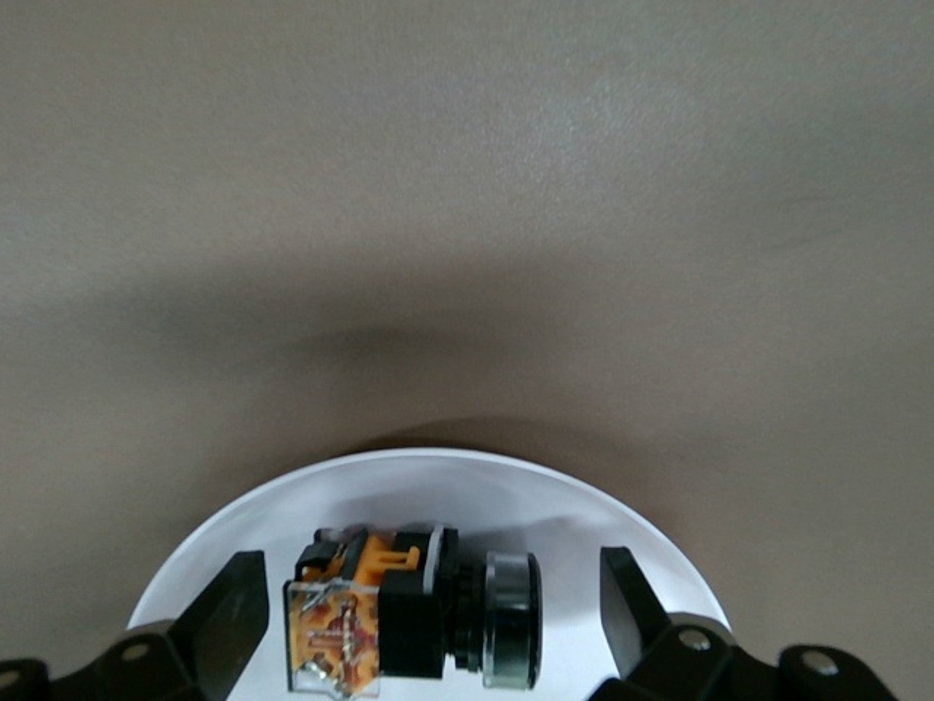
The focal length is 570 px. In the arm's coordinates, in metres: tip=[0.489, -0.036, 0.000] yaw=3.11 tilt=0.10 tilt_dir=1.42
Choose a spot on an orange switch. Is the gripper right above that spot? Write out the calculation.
Orange switch: at (416, 615)
Spot straight below the gripper: (432, 558)
Error right in the picture ≈ -0.003 m
Error up in the picture ≈ -0.003 m
Picture right, in the arm's axes = (cos(yaw), sin(yaw)) = (cos(3.11), sin(3.11)) = (-1.000, 0.032)
Picture up, in the arm's axes = (-sin(yaw), cos(yaw)) = (-0.032, -1.000)
Move = error right × picture right + error up × picture up = -0.003 × (-1.000, 0.032) + (-0.003) × (-0.032, -1.000) = (0.003, 0.003) m
New position = tip + move = (0.489, -0.036) + (0.003, 0.003) = (0.492, -0.033) m
Distance to move = √(0.003² + 0.003²) = 0.004 m
Lined up (within 0.02 m)? 0.004 < 0.02, so yes
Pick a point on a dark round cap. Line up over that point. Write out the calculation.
Dark round cap: at (511, 621)
Spot straight below the gripper: (432, 558)
Error right in the picture ≈ 0.022 m
Error up in the picture ≈ -0.006 m
Picture right, in the arm's axes = (cos(yaw), sin(yaw)) = (cos(3.11), sin(3.11)) = (-1.000, 0.032)
Picture up, in the arm's axes = (-sin(yaw), cos(yaw)) = (-0.032, -1.000)
Move = error right × picture right + error up × picture up = 0.022 × (-1.000, 0.032) + (-0.006) × (-0.032, -1.000) = (-0.022, 0.007) m
New position = tip + move = (0.489, -0.036) + (-0.022, 0.007) = (0.467, -0.029) m
Distance to move = √((-0.022)² + 0.007²) = 0.023 m
Lined up already (within 0.02 m)? 0.023 ≥ 0.02, so no
